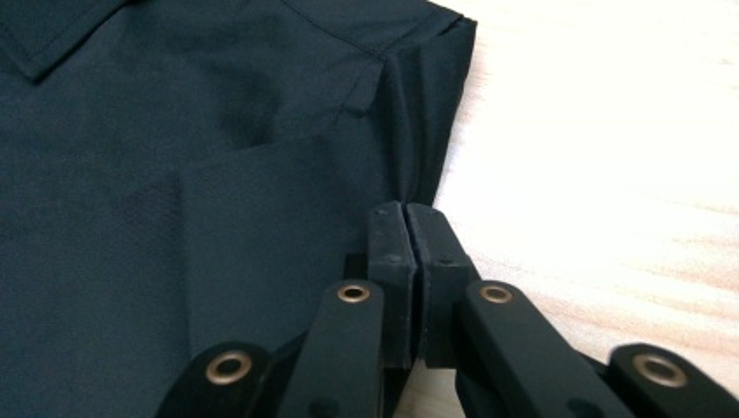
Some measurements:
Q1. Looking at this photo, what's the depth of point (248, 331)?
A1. ~3.7 inches

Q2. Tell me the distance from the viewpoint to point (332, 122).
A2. ~4.8 inches

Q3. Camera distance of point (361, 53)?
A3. ~5.4 inches

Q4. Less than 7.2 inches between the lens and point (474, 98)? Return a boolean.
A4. true

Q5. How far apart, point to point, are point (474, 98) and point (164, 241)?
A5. ~4.3 inches

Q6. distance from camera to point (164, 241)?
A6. ~4.4 inches

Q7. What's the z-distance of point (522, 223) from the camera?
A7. ~4.5 inches

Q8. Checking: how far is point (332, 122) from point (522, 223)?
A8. ~2.6 inches

